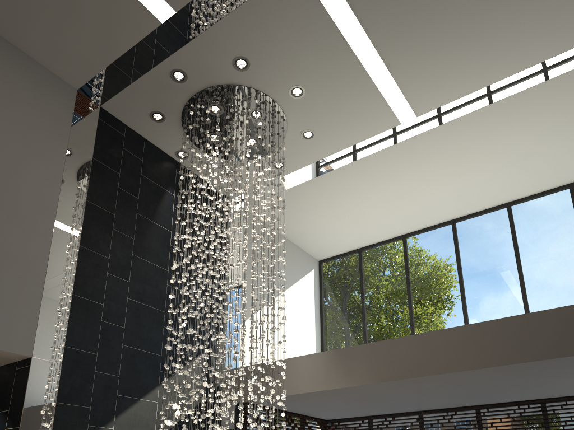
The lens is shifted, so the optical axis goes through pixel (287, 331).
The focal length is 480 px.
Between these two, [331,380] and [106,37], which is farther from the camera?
[331,380]

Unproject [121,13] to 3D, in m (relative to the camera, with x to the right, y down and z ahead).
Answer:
(-1.58, -3.03, 4.61)

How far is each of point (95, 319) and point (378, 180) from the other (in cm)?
443

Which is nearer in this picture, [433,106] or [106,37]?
[106,37]

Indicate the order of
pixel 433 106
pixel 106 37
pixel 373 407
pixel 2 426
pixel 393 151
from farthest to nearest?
pixel 373 407 → pixel 393 151 → pixel 433 106 → pixel 106 37 → pixel 2 426

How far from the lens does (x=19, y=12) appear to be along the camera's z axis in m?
4.58

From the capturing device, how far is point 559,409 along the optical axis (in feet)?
21.2

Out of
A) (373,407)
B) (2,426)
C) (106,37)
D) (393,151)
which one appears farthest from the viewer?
(373,407)

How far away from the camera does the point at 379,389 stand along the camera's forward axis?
5.98 meters

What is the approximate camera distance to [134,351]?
5449mm

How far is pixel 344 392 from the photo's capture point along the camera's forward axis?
6.11 meters

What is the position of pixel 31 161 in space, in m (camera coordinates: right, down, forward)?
(-2.56, -1.70, 4.84)

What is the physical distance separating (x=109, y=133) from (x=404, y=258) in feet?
16.7

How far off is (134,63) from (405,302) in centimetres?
534

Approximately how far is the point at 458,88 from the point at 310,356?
3.58 m

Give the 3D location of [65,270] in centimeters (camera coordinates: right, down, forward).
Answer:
(-226, -62, 493)

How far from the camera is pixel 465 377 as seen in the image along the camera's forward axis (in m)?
5.36

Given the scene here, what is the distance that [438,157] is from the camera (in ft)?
21.7

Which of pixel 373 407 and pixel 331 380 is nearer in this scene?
pixel 331 380

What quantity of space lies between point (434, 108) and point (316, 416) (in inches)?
190

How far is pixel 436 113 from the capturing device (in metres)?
5.84

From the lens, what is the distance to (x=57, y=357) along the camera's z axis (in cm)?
468

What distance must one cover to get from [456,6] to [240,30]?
2064 mm
